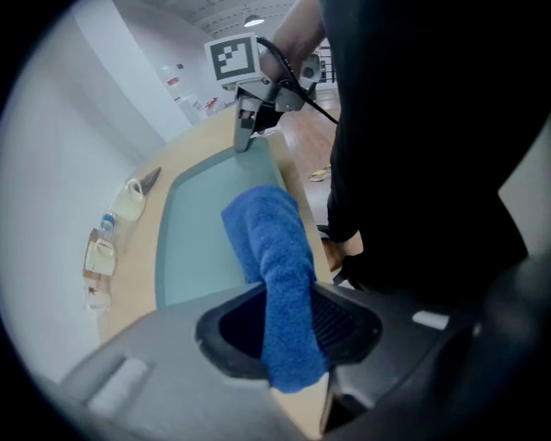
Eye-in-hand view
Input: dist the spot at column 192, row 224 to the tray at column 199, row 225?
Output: around 0.7 inches
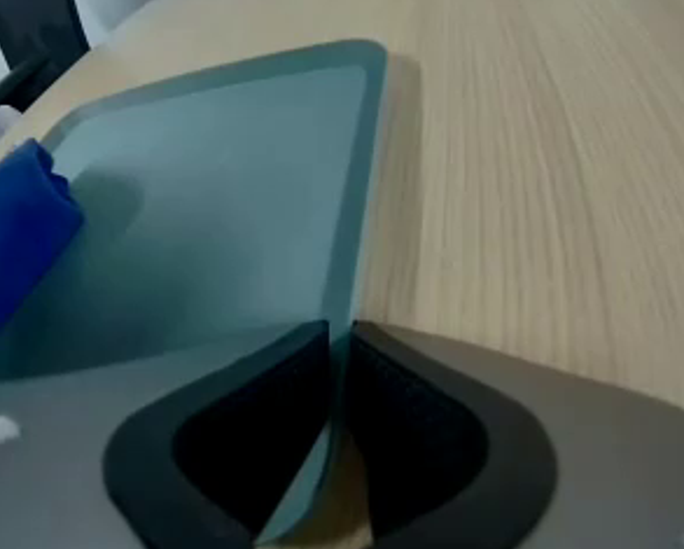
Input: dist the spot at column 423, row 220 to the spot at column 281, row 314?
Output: around 2.5 inches
